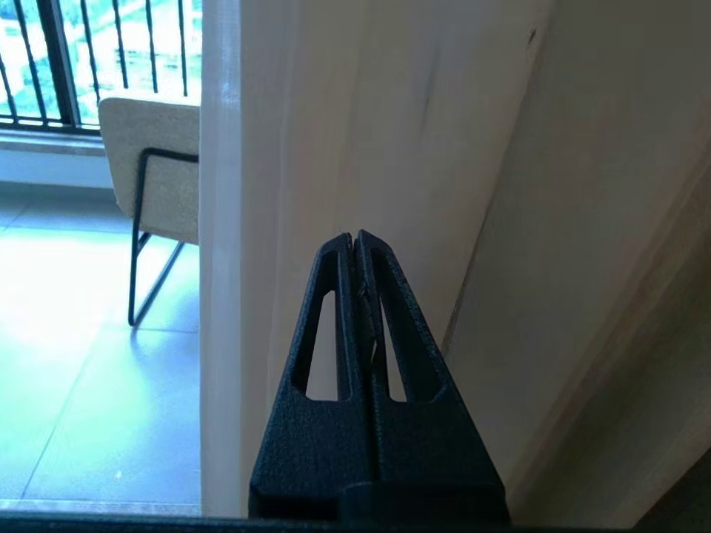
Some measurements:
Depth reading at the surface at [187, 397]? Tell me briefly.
Maybe 4.6 ft.

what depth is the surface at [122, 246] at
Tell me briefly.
Maybe 6.4 ft.

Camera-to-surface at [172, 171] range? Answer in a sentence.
The depth is 4.1 ft.

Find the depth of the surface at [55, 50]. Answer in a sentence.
It's 6.3 ft away.

